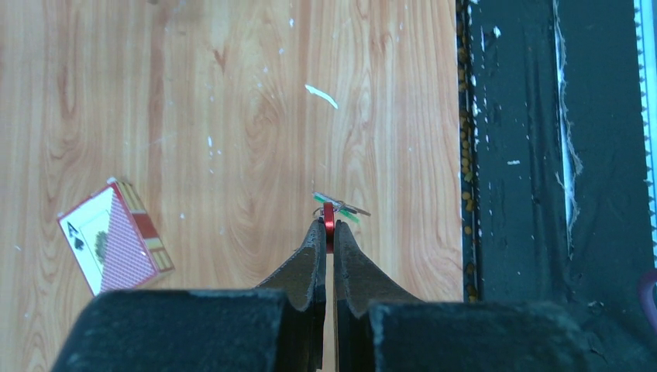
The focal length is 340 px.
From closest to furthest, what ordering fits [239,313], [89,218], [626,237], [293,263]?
[239,313] < [293,263] < [626,237] < [89,218]

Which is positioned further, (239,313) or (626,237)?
(626,237)

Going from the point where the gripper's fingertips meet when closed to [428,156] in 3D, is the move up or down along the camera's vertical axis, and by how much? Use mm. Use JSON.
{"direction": "up", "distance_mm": 44}

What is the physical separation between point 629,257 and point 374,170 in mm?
193

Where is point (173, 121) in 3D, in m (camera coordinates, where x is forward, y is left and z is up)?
(0.302, 0.146, 0.061)

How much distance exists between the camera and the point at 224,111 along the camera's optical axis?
0.967ft

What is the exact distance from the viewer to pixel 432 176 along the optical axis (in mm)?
265

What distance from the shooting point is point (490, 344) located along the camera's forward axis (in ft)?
0.104

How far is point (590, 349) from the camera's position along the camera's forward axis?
0.238m

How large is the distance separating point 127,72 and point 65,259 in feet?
0.606

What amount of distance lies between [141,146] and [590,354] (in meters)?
0.400

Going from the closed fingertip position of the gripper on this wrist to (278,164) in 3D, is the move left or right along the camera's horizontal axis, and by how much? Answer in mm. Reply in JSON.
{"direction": "left", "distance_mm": 46}

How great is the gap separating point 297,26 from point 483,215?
0.220 metres

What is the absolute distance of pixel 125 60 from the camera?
313mm

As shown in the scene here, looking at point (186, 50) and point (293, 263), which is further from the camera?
point (186, 50)

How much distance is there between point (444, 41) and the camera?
0.883ft

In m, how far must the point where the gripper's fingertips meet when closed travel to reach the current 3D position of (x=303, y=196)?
0.133

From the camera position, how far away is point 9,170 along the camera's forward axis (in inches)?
12.81

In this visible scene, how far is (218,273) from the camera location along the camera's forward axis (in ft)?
0.943

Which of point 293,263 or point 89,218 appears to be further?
point 89,218

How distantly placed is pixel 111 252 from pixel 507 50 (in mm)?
364

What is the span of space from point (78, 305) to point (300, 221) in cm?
22.5

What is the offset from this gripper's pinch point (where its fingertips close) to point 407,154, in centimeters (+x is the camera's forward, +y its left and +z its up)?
(11.9, -6.0, 4.5)

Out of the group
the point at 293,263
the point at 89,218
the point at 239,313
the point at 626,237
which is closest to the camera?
the point at 239,313

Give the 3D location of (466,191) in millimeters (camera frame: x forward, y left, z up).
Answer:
(261, -103, -2)

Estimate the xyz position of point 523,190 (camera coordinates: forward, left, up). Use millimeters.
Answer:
(254, -144, -1)

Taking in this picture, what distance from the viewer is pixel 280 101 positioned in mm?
287
